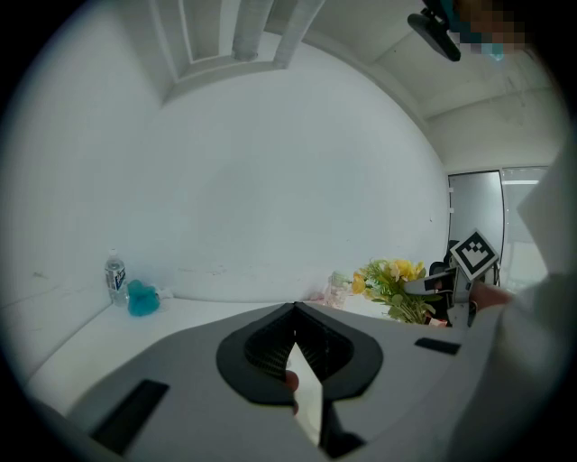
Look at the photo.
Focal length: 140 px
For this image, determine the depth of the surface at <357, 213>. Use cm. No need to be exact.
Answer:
69 centimetres, roughly.
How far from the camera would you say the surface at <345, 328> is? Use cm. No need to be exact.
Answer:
Close to 6 centimetres.
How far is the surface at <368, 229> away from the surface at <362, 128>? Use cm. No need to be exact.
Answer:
roughly 64 centimetres
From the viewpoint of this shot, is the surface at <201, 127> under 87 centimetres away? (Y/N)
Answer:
Y
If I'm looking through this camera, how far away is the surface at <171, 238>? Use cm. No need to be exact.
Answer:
42 centimetres.
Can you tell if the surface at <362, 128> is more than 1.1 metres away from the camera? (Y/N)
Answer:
N
